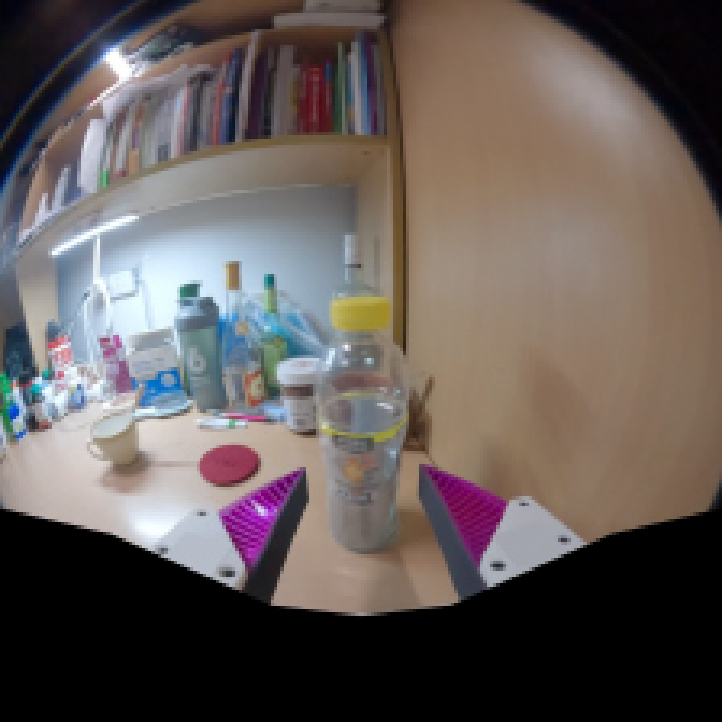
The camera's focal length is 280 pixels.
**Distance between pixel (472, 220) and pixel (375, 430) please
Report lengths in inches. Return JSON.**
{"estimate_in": 8.5}

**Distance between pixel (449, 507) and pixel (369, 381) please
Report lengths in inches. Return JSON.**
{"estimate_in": 3.9}

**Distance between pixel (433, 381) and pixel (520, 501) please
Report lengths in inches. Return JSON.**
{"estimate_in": 11.1}

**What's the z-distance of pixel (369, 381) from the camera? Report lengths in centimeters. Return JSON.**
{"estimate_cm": 18.1}

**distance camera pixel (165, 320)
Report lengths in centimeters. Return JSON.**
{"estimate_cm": 68.6}

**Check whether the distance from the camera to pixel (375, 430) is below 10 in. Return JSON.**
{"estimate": true}

